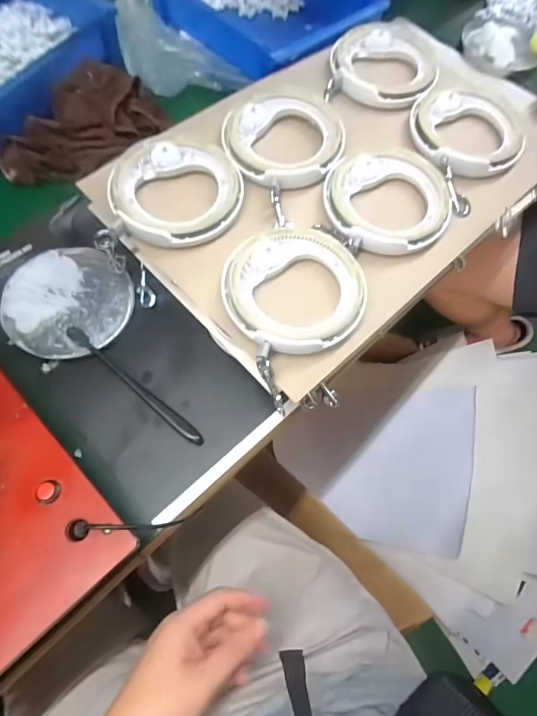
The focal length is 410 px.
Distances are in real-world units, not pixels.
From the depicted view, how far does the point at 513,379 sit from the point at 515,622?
1.340 ft

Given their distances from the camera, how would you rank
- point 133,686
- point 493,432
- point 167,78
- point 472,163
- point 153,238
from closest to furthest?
point 133,686, point 153,238, point 472,163, point 167,78, point 493,432

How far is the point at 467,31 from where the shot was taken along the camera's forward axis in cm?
66.1

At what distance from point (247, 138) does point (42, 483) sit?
0.404 metres

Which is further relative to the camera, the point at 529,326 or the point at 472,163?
the point at 529,326

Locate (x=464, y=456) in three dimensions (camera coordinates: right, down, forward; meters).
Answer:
(0.384, 0.193, 0.778)

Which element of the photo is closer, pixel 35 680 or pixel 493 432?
pixel 35 680

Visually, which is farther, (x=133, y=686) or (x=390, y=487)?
(x=390, y=487)

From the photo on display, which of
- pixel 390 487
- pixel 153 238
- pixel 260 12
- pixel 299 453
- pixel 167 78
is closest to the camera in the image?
pixel 153 238

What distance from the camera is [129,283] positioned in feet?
1.529

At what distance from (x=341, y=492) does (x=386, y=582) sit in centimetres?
23.4

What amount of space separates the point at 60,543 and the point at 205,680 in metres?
0.159

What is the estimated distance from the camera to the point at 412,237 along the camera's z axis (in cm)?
41.7

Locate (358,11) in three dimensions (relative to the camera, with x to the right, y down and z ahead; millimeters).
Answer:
(126, -478, 598)

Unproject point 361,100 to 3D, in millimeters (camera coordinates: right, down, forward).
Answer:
(113, -308, 512)

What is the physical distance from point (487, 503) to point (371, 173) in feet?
1.950

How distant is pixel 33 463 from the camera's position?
0.344 metres

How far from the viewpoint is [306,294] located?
42.5 centimetres

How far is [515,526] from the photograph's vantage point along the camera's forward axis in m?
0.647

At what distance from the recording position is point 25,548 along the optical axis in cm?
32.1

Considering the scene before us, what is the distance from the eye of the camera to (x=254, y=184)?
45.4 cm

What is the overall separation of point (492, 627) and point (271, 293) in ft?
2.006

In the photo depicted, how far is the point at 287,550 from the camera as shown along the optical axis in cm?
53.7
